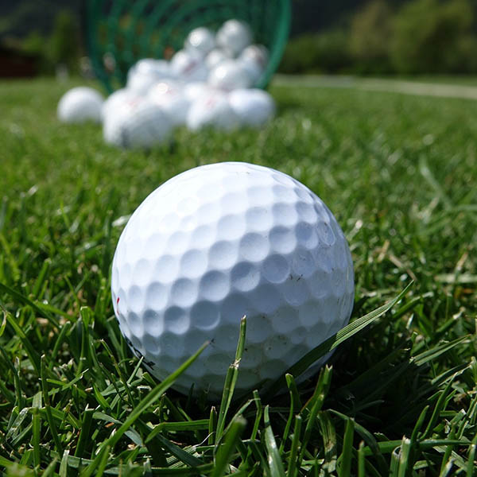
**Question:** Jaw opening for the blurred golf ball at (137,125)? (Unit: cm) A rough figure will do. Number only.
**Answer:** 4

